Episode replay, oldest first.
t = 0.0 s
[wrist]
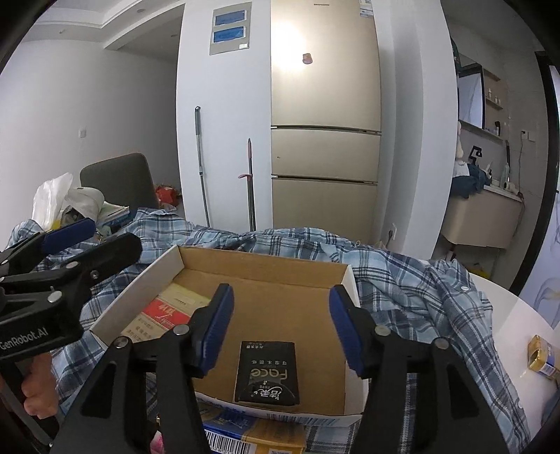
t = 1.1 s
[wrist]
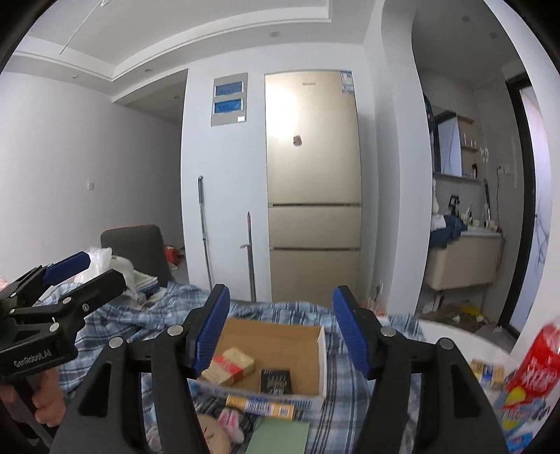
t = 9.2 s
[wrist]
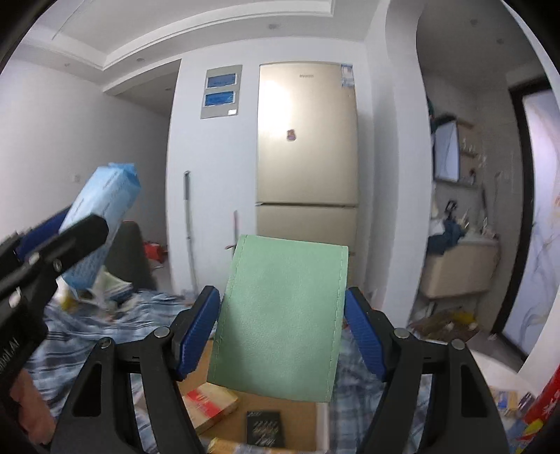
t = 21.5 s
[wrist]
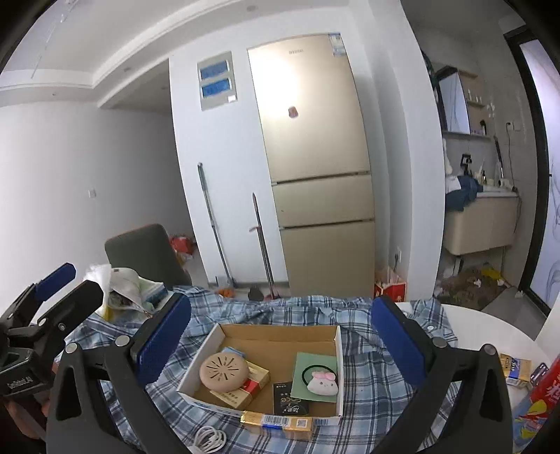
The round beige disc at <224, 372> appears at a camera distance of eleven inches.
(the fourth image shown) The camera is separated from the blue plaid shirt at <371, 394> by nine inches.
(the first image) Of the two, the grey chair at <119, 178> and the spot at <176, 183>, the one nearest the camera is the grey chair at <119, 178>.
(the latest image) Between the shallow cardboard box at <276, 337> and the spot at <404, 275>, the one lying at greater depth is the spot at <404, 275>.
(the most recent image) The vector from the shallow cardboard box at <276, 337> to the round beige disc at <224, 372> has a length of five inches.
